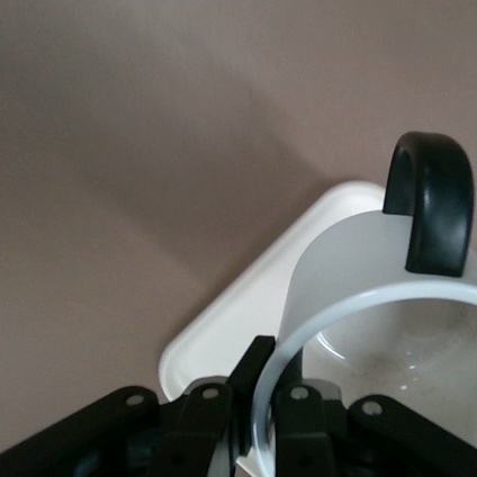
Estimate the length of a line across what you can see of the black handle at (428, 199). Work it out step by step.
Real size ≈ 3.9 cm
Edge pixels: (422, 272), (435, 134)
Size in the image = sqrt((435 - 422)^2 + (272 - 134)^2) = 139 px
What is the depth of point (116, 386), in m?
0.330
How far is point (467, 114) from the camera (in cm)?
30.7
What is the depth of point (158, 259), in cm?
31.8
